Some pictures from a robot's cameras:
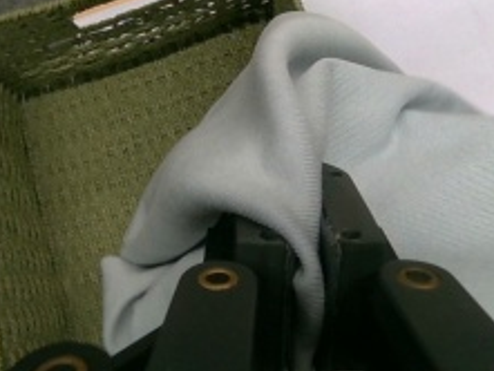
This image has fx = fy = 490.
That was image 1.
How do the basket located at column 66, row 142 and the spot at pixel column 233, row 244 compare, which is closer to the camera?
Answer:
Going with the spot at pixel column 233, row 244.
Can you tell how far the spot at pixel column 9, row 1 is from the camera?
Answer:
That's 115.5cm.
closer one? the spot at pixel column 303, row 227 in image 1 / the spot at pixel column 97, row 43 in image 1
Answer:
The spot at pixel column 303, row 227 in image 1 is nearer.
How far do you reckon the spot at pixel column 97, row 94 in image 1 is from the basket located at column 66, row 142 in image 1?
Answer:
~5.1cm
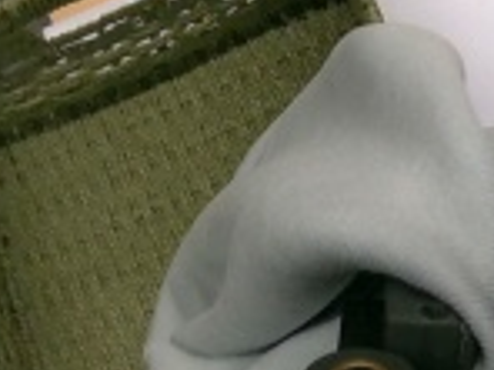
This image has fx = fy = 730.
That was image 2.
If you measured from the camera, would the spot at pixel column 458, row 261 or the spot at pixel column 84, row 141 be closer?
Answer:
The spot at pixel column 458, row 261 is closest.
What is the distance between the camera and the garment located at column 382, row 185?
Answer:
9.7cm, roughly.
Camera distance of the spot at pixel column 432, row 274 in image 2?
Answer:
8.5cm, roughly.
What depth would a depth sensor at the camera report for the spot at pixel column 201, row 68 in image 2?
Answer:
Looks like 44.9cm.
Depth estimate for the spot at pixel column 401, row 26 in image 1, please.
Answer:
Roughly 44.1cm.
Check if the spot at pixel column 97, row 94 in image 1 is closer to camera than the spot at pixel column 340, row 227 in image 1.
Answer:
Nope.
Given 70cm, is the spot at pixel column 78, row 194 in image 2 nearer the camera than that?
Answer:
Yep.
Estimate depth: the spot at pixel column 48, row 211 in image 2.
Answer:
It's about 45.6cm away.
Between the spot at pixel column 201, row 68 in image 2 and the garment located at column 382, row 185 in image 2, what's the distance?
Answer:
About 36.1cm.
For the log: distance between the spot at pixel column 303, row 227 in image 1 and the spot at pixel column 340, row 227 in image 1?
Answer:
Best guess: 0.7cm.
